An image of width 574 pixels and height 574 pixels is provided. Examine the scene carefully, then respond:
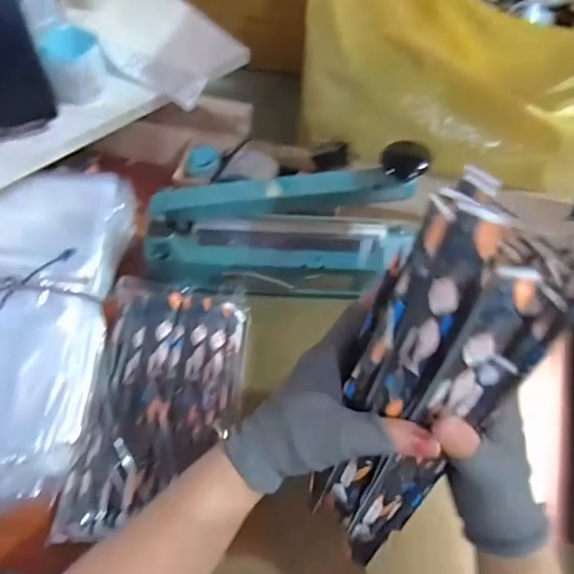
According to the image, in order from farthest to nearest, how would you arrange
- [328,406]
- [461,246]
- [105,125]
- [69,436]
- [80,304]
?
[105,125], [80,304], [69,436], [328,406], [461,246]

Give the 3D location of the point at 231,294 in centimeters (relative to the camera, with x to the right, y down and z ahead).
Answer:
(-6.5, 0.9, 53.7)

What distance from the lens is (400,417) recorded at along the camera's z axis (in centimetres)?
27.6

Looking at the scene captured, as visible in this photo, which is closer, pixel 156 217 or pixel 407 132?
pixel 156 217

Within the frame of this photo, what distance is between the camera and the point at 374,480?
307mm

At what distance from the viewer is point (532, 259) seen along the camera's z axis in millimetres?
258

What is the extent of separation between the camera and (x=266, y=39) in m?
1.471

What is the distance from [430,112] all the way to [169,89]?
0.305 meters

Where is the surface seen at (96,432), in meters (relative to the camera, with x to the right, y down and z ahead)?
(-0.185, 0.141, 0.446)

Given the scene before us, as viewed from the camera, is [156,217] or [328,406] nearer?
[328,406]

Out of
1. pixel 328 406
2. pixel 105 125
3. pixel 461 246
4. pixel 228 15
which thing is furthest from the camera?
pixel 228 15

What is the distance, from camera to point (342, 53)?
491 millimetres

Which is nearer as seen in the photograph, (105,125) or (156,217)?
(156,217)

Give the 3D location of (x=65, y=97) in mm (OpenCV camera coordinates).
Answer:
(-248, -212, 512)

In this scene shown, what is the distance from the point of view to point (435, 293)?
9.44 inches

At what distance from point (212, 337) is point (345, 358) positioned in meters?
0.219

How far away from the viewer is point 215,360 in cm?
47.6

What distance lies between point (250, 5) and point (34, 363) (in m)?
1.351

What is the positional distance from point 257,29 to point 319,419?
4.840 ft

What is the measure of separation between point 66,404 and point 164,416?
0.096 metres

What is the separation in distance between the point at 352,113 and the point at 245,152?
0.136 meters

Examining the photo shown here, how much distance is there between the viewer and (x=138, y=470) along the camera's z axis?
419 mm

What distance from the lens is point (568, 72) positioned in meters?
0.430
